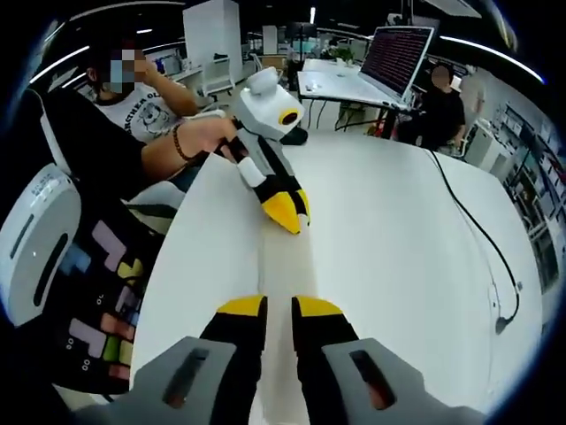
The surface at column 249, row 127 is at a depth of 19.3 centimetres.
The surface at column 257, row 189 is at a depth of 19.2 centimetres.
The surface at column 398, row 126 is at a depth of 149.1 centimetres.
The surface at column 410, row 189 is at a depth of 30.7 centimetres.
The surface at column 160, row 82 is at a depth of 40.4 centimetres.
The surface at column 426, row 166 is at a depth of 36.5 centimetres.
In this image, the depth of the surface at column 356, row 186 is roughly 30.9 centimetres.
